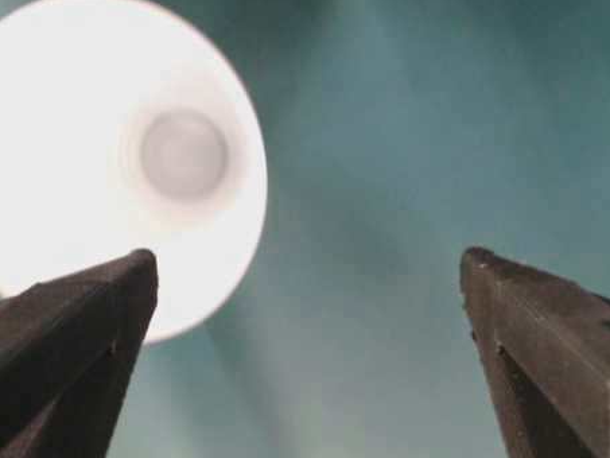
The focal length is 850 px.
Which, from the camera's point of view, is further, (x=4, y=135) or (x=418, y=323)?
(x=418, y=323)

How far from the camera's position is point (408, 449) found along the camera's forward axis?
0.921ft

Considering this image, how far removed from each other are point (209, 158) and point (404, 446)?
0.380 ft

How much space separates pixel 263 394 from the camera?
284 mm

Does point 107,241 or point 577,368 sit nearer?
point 577,368

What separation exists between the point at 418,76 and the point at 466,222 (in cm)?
4.9

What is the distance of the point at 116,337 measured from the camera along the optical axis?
10.9cm

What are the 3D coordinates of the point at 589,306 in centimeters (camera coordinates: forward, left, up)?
(8.8, -3.0, -0.8)

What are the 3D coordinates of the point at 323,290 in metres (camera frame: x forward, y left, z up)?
(0.278, -0.006, -0.020)

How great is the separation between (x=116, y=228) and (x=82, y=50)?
0.199ft

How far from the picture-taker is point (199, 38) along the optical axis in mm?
203

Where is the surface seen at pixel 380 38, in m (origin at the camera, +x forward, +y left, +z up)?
(0.267, -0.024, 0.060)

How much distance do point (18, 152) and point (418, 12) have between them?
0.127 metres

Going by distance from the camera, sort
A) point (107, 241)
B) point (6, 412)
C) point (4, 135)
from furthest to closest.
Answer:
point (107, 241), point (4, 135), point (6, 412)

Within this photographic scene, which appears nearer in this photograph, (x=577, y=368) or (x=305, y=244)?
(x=577, y=368)

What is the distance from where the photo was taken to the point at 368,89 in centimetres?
26.9

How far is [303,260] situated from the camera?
27.7 cm

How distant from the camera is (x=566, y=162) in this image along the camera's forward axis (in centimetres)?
26.5

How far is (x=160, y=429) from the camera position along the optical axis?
29.0cm

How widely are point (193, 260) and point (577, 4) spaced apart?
0.464 feet

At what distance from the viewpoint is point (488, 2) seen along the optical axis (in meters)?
0.263

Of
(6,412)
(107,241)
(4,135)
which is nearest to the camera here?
(6,412)

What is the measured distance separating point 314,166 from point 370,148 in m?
0.019
